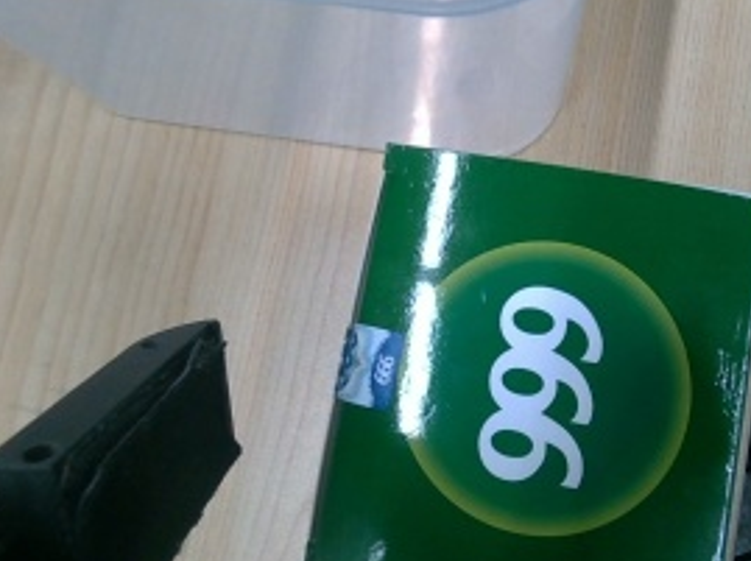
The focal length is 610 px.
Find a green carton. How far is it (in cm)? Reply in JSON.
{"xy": [534, 461], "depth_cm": 11.3}
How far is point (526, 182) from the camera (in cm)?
12.0
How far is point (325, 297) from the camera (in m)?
0.202
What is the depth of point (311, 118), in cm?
18.5
